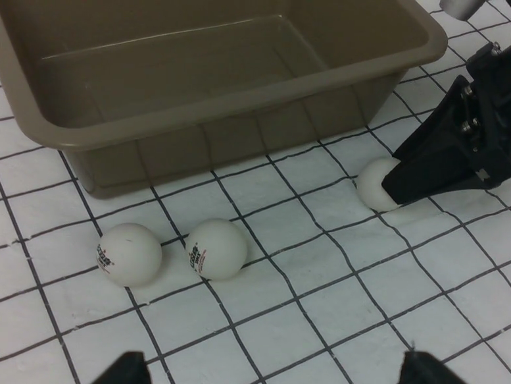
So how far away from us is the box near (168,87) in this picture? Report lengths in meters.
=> Approximately 0.509 m
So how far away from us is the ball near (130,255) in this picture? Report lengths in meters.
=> Approximately 0.360 m
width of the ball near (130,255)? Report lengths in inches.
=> Approximately 1.5 in
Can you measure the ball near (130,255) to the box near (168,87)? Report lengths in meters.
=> Approximately 0.205 m
